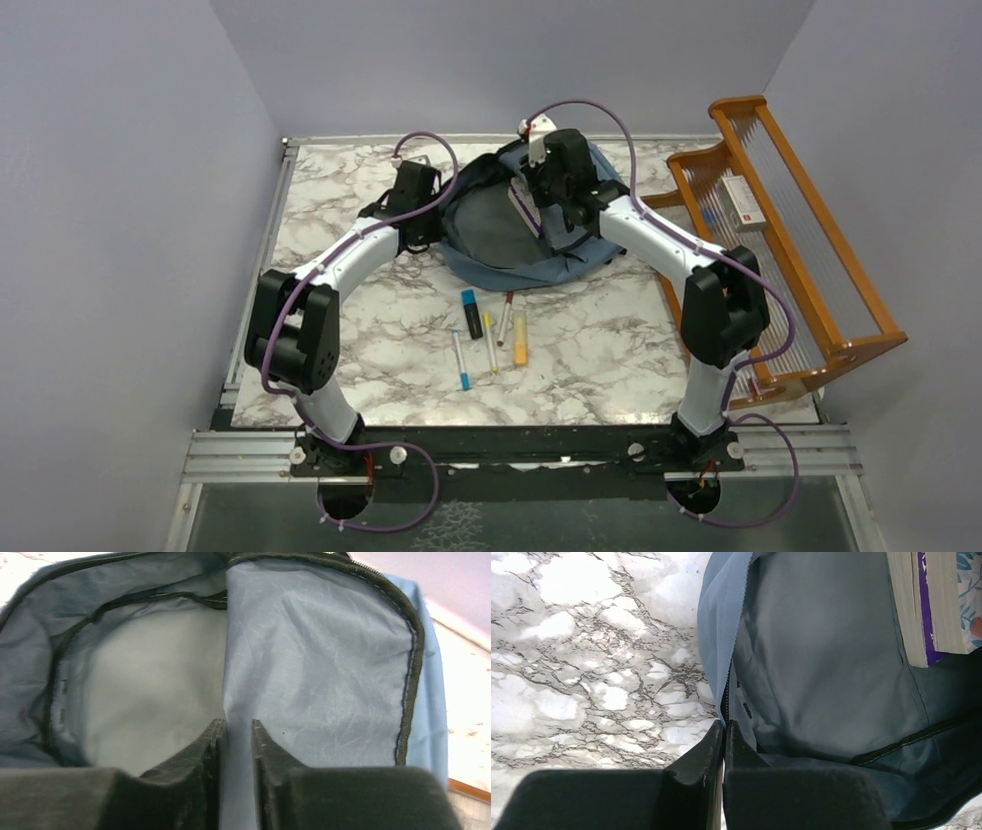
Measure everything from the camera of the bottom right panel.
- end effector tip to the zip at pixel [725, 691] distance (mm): 23
